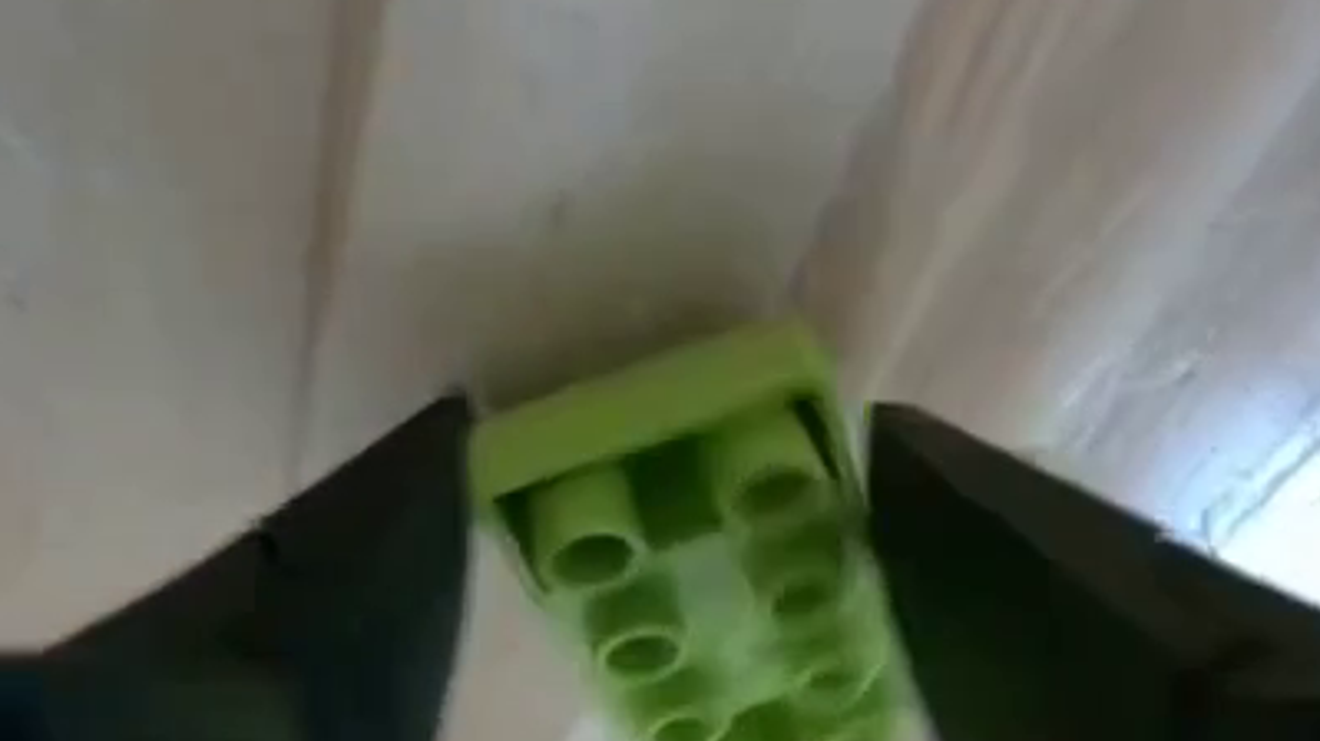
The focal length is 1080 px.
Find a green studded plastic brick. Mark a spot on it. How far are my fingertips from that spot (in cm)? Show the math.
Where the fingertips would meet: at (673, 446), depth ≈ 10.9 cm
Green studded plastic brick: at (673, 504), depth ≈ 9.4 cm
Ahead = object depth - fingertip depth = 9.4 - 10.9 = -1.5 cm
Right of the fingertips ≈ -0.1 cm
Down from the fingertips ≈ 0.3 cm
Distance = sqrt(ahead^2 + right^2 + down^2) = sqrt((-1.5)^2 + (-0.1)^2 + 0.3^2) = 1.5 cm
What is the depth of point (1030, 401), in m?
0.123
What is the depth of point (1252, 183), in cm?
10.8
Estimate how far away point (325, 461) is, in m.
0.109
